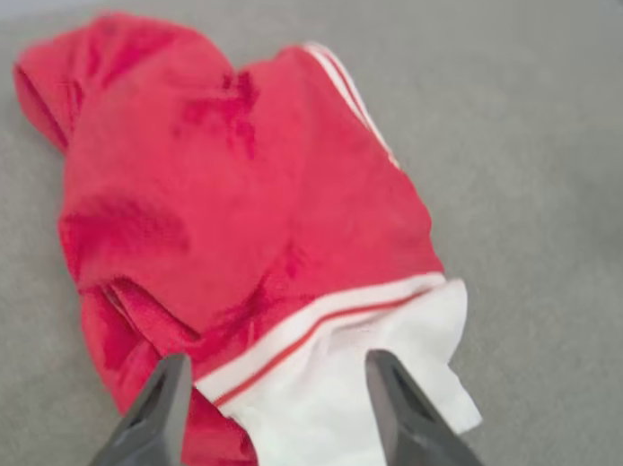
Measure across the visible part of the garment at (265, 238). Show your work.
Real size ~ 18.6 cm
Opposite edges: (82, 328), (402, 172)
Apparent size = sqrt((402 - 82)**2 + (328 - 172)**2) = 356 px
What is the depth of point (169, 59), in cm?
21.8
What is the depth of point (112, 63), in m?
0.222
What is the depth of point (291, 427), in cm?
19.3
